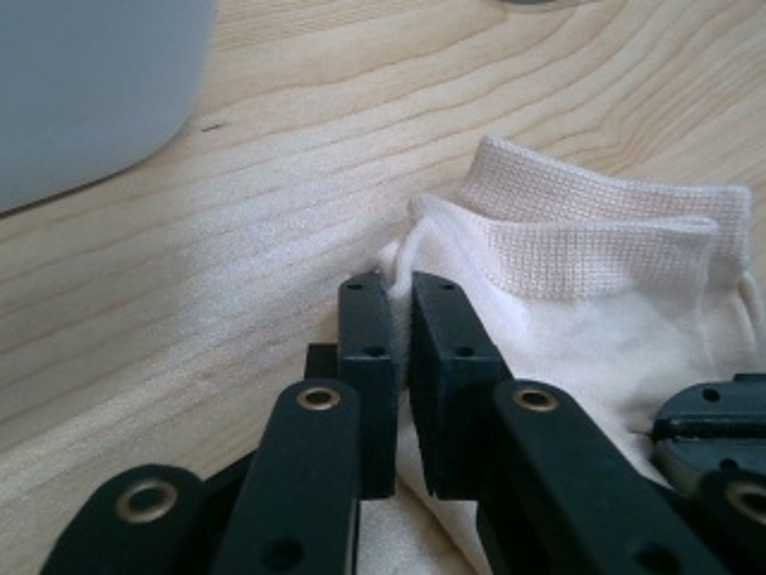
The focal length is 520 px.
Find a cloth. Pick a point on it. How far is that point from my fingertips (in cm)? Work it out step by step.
Where the fingertips would meet: at (389, 322), depth ~ 11.4 cm
Cloth: at (597, 262), depth ~ 10.3 cm
Ahead = object depth - fingertip depth = 10.3 - 11.4 = -1.1 cm
Right of the fingertips ~ 4.1 cm
Down from the fingertips ~ -1.3 cm
Straight-line distance = sqrt(ahead**2 + right**2 + down**2) = sqrt((-1.1)**2 + 4.1**2 + (-1.3)**2) = 4.4 cm
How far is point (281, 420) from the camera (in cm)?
6.5
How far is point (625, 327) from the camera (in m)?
0.112
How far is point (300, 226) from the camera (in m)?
0.127
